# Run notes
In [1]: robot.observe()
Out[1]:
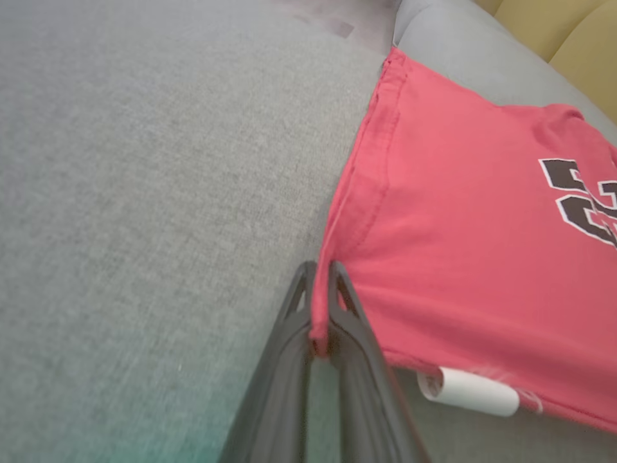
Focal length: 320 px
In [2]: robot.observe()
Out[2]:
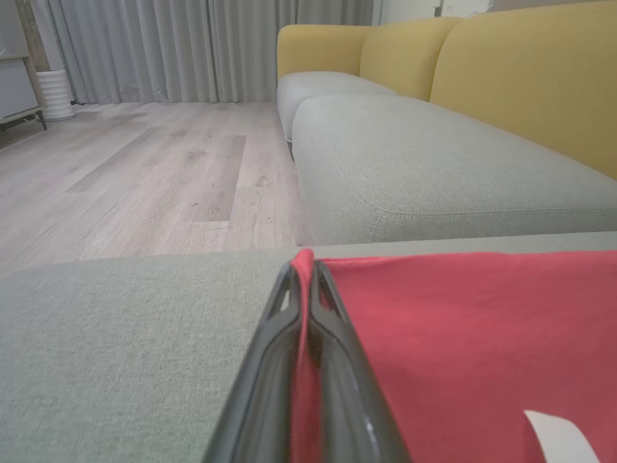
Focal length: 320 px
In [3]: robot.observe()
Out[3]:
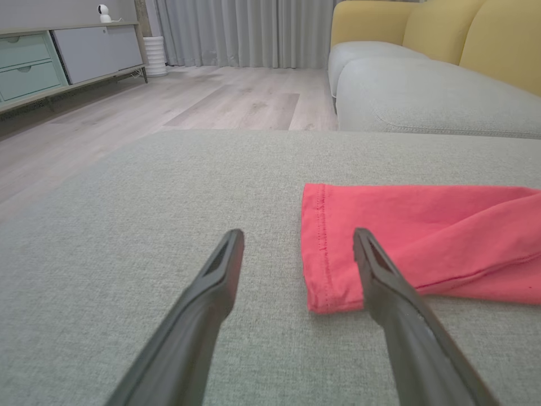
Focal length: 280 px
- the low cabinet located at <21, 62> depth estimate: 61.4 inches
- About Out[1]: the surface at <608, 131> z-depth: 25.2 inches
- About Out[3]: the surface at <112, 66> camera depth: 88.5 inches
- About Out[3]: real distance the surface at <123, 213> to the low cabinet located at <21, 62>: 76.1 inches
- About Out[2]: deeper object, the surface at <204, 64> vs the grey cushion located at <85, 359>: the surface at <204, 64>
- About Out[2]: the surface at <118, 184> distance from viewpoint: 53.6 inches
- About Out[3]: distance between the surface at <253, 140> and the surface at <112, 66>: 94.6 inches
